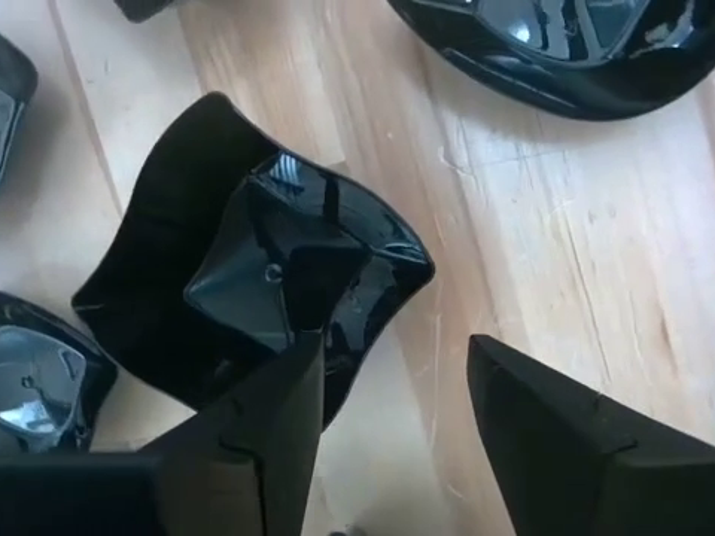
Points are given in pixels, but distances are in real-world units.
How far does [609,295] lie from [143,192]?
161 millimetres

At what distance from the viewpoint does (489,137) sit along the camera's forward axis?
0.166m

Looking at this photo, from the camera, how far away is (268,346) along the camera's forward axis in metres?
0.164

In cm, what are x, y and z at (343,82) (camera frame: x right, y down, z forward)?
(-0.5, -6.5, 17.0)

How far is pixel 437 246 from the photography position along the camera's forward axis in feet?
0.568

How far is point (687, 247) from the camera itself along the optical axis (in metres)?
0.162

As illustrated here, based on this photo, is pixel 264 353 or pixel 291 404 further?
pixel 264 353

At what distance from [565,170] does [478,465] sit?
0.364 feet

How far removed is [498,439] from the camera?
90 millimetres

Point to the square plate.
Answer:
(252,268)

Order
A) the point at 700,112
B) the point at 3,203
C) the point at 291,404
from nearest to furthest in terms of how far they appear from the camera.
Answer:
the point at 291,404, the point at 700,112, the point at 3,203

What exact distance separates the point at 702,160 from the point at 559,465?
13.8 centimetres

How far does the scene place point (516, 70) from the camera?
0.451ft

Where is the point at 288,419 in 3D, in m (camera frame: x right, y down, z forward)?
(-0.010, 0.023, 0.072)

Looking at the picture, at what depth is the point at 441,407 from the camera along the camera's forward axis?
0.180m

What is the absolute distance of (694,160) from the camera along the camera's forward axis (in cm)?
15.9

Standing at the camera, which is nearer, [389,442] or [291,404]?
[291,404]
